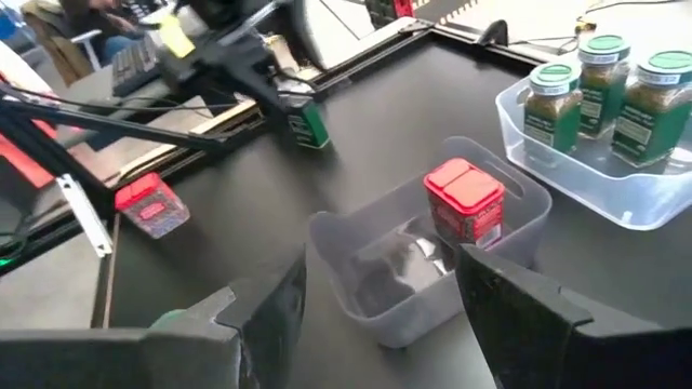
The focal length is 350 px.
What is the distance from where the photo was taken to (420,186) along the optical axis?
405mm

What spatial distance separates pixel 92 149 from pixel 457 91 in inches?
37.91

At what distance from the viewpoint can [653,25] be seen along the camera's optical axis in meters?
1.76

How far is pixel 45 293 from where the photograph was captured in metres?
0.58

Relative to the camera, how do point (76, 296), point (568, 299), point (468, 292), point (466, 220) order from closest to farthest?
point (568, 299)
point (468, 292)
point (466, 220)
point (76, 296)

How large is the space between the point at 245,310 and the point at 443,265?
33.9 cm

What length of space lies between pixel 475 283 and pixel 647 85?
36.4 centimetres

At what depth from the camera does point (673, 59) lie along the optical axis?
31.5cm

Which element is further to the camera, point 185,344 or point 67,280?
point 67,280

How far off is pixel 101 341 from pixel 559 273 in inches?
15.01

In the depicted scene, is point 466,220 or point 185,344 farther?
point 466,220

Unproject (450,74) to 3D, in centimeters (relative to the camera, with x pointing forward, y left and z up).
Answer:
(65.2, -18.7, 23.0)

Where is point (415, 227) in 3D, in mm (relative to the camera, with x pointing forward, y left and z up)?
(422, -79, -36)

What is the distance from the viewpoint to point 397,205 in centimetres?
40.7

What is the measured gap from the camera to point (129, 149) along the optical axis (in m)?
0.90

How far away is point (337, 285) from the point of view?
0.35 meters

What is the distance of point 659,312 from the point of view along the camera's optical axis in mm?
288

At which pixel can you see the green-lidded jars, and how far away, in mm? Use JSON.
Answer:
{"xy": [600, 96], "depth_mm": 380}
